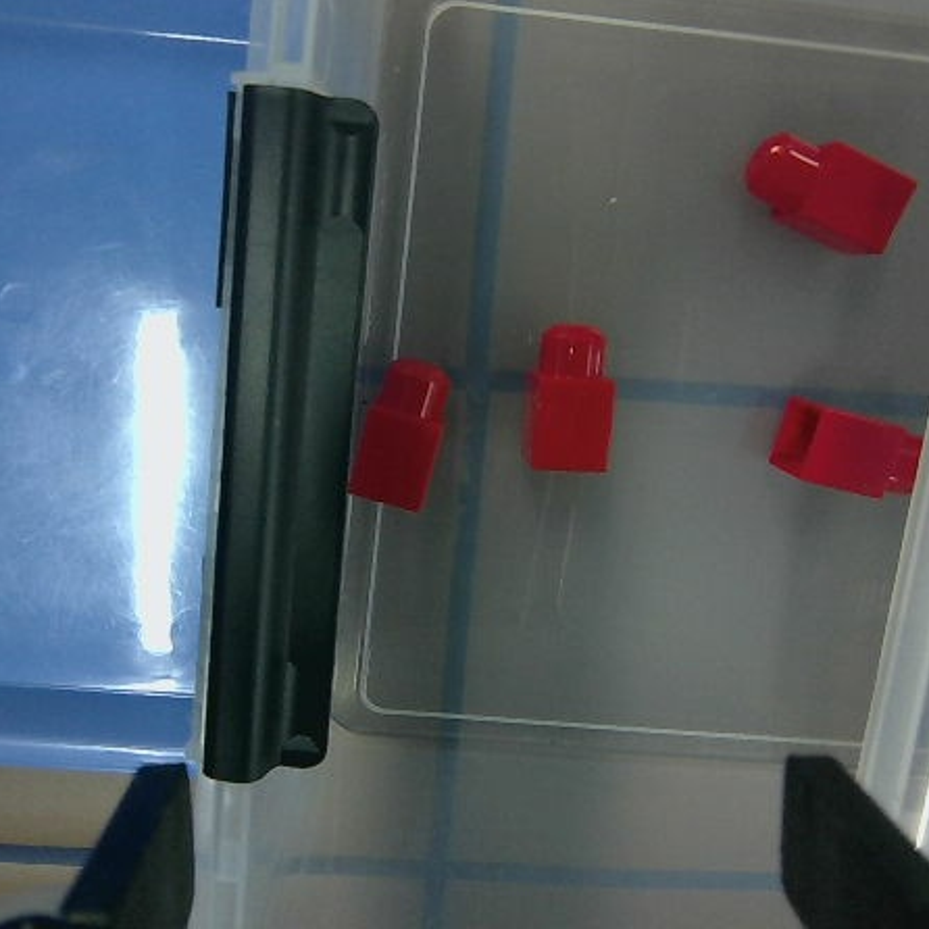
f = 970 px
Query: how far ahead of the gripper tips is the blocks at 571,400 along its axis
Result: 22.3 cm
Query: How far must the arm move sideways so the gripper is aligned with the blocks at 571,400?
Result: 5.1 cm right
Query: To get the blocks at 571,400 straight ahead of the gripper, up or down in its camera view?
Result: up
